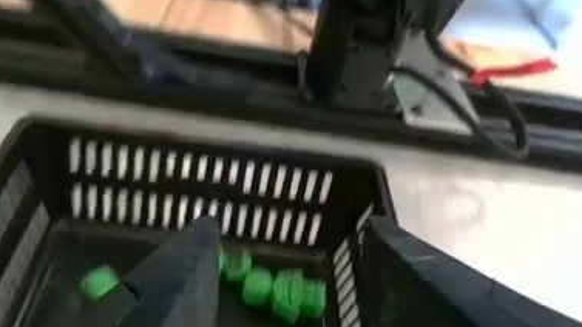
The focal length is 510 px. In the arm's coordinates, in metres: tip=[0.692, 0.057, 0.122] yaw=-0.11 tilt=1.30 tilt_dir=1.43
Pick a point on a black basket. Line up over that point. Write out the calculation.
Black basket: at (42, 219)
Going straight down, the gripper lands: below the image
Gap right in the image ≈ -0.091 m
Gap up in the image ≈ 0.081 m
Image right, in the arm's axes = (cos(yaw), sin(yaw)) = (cos(-0.11), sin(-0.11)) = (0.994, -0.110)
Image up, in the arm's axes = (-sin(yaw), cos(yaw)) = (0.110, 0.994)
Move = gap right * image right + gap up * image up = -0.091 * (0.994, -0.110) + 0.081 * (0.110, 0.994) = (-0.082, 0.091) m
Target = tip + move = (0.692, 0.057) + (-0.082, 0.091) = (0.610, 0.148) m
Length of the move = sqrt((-0.082)^2 + 0.091^2) = 0.122 m
Lined up before the move (within 0.02 m)? 0.122 >= 0.02, so no
